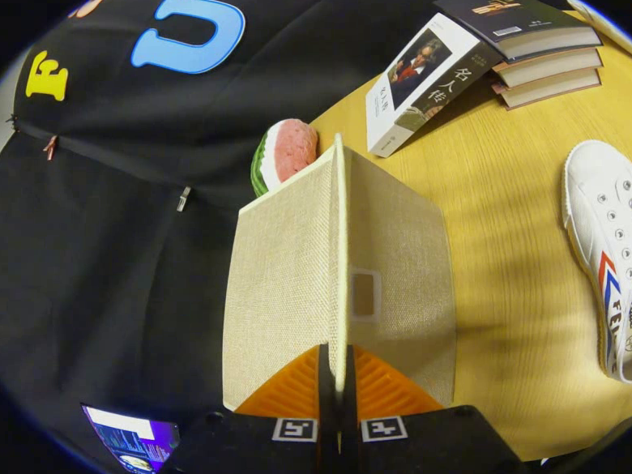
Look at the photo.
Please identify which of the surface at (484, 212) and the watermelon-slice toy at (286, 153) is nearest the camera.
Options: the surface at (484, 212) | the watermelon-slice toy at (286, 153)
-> the surface at (484, 212)
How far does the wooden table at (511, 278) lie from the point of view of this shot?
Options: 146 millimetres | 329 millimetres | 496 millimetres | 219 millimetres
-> 219 millimetres
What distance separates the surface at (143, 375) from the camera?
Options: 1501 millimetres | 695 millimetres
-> 695 millimetres
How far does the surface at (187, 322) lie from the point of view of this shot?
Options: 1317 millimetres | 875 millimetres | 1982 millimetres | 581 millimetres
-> 875 millimetres
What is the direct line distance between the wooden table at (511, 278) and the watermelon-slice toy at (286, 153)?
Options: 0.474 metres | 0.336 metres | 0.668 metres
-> 0.474 metres
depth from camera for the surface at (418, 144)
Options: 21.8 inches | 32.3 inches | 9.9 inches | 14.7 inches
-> 14.7 inches
